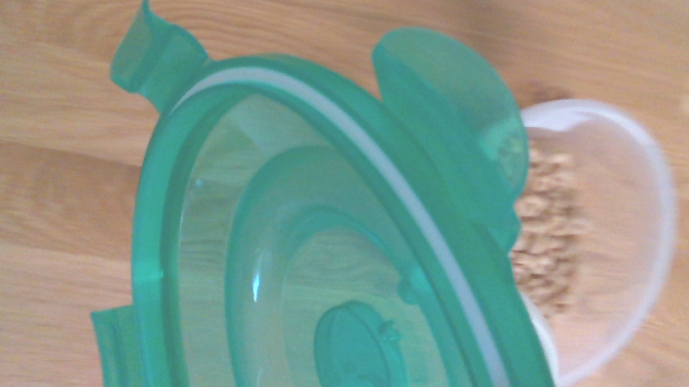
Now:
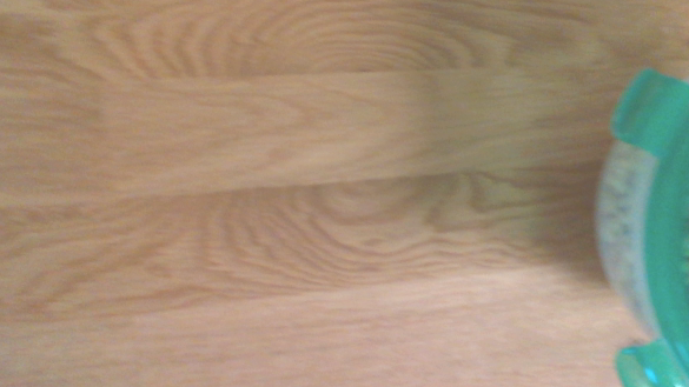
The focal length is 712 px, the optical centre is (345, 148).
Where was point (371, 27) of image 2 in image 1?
[239, 49]
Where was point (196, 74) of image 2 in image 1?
[72, 47]
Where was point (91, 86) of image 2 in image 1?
out of view
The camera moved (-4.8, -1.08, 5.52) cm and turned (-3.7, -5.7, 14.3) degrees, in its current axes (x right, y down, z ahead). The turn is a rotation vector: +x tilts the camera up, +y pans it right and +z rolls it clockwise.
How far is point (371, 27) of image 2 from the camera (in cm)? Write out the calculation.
In image 1: (239, 49)
Lens distortion: small
With the camera's turn undone = (239, 49) rotated by (3.7, 5.7, -14.3) degrees = (282, 24)
Parallax in x = 282 − 371 = -89 px
Pixels from centre = 282 − 345 = -63 px
Depth = (focal length × move right − pixels from centre × move ahead) / parallax = (712 × (-4.8) − (-63) × 5.52) / (-89) = (-3417.6 − (-347.76)) / (-89) = -3069.84 / (-89) = 34.5 cm
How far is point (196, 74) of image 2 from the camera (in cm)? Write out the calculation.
In image 1: (72, 47)
Lens distortion: small
With the camera's turn undone = (72, 47) rotated by (3.7, 5.7, -14.3) degrees = (127, 65)
Parallax in x = 127 − 196 = -69 px
Pixels from centre = 127 − 345 = -218 px
Depth = (focal length × move right − pixels from centre × move ahead) / parallax = (712 × (-4.8) − (-218) × 5.52) / (-69) = (-3417.6 − (-1203.36)) / (-69) = -2214.24 / (-69) = 32.1 cm
